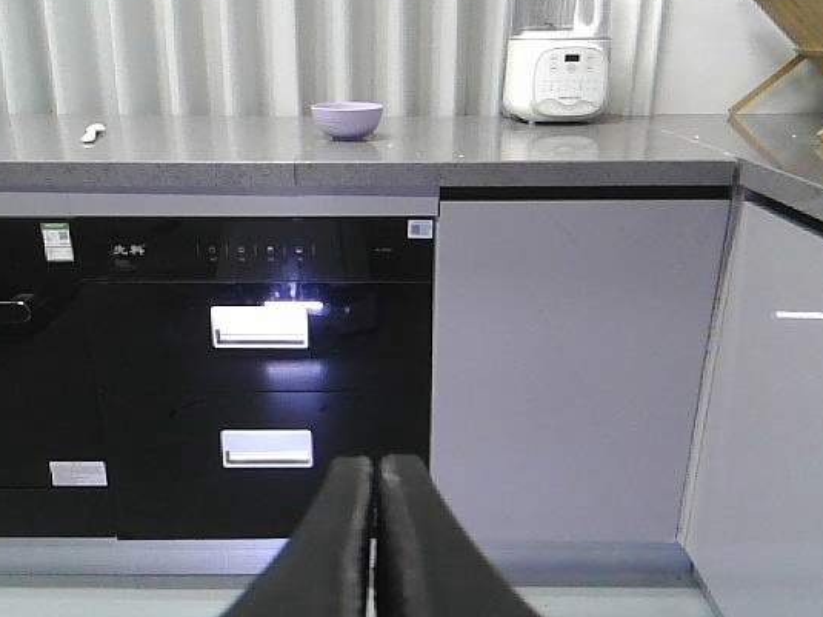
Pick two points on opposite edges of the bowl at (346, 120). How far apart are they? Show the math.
Physical span ≈ 11.2 cm
Edges: (316, 120), (379, 120)
Span in pixels = 379 - 316 = 63 px
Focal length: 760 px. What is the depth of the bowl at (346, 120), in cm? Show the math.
Depth = focal length * physical span / span in pixels = 760 * 11.2 / 63 = 135.1 cm
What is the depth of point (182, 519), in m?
1.440
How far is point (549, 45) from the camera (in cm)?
151.5
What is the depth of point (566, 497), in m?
1.412
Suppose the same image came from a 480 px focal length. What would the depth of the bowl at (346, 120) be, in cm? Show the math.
Depth = focal length * physical span / span in pixels = 480 * 11.2 / 63 = 85.3 cm
